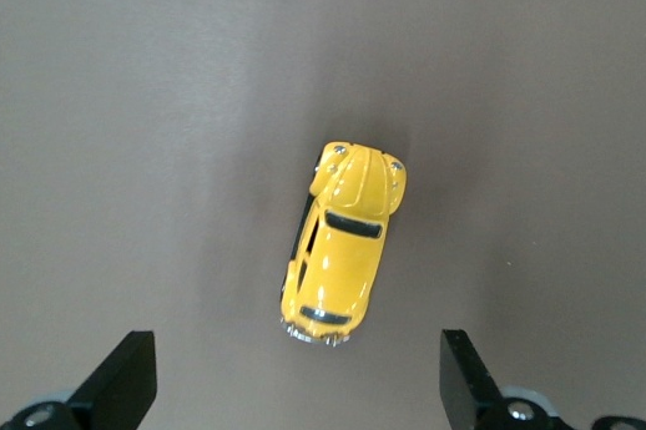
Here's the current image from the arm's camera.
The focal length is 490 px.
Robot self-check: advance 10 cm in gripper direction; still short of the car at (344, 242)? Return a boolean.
False

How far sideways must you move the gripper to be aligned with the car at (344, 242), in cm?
1.7 cm right

